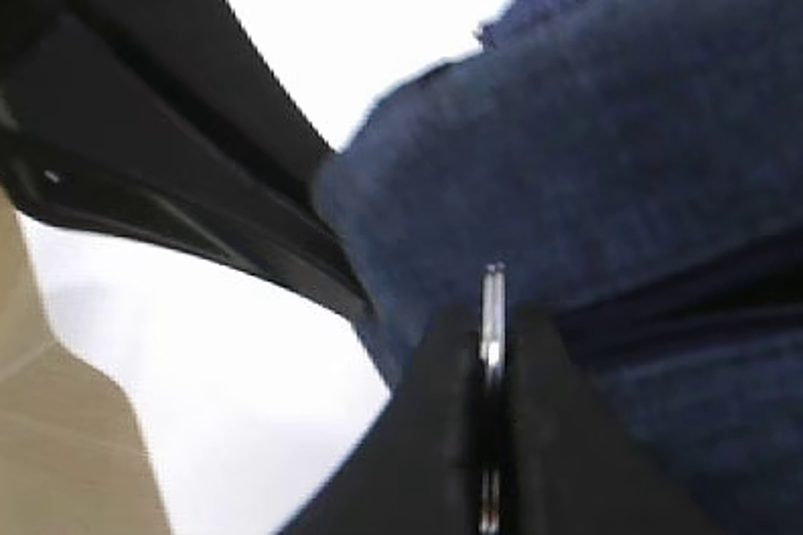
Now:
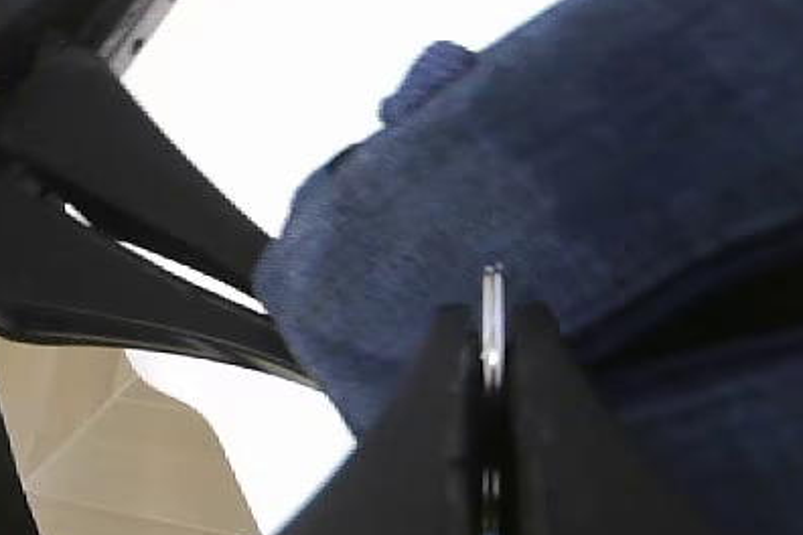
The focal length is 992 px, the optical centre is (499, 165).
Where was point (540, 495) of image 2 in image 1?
on the gripper
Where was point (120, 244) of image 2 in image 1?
[188, 124]
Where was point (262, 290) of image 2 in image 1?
[325, 190]
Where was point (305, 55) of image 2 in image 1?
[293, 49]
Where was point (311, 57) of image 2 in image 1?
[299, 52]
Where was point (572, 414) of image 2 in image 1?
on the gripper
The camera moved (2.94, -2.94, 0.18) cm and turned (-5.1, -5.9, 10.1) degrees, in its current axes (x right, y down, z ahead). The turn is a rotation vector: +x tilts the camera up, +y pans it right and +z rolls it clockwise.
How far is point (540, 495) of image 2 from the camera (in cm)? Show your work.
Same point in image 1: it moves with the camera, so can't triangulate
Depth ≈ 7.9 cm
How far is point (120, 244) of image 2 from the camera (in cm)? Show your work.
Same point in image 1: (188, 124)
Lens distortion: small
With the camera's turn undone = (188, 124) rotated by (5.1, 5.9, -10.1) degrees = (285, 83)
Shift in x = 285 − 120 = 165 px
Pixels from centre = 285 − 499 = -214 px
Depth = (focal length × move right − pixels from centre × move ahead) / shift = (992 × 2.94 − (-214) × 0.18) / 165 = (2916.48 − (-38.52)) / 165 = 2955 / 165 = 17.9 cm
